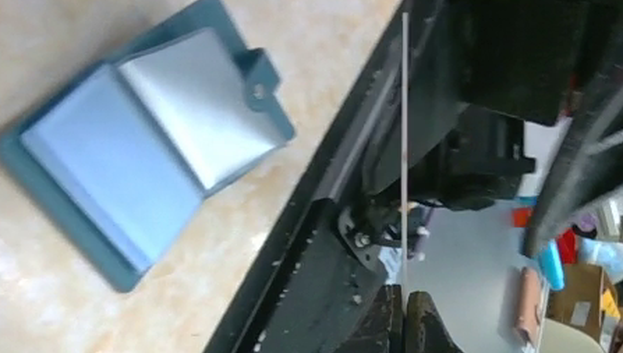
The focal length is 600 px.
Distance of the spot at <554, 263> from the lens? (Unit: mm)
969
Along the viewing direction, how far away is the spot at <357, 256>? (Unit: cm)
53.4
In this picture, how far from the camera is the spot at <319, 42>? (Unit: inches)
21.4
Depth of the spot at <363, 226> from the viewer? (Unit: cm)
54.2
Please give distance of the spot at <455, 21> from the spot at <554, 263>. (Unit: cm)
86.5
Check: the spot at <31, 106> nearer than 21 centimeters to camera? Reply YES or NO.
NO.
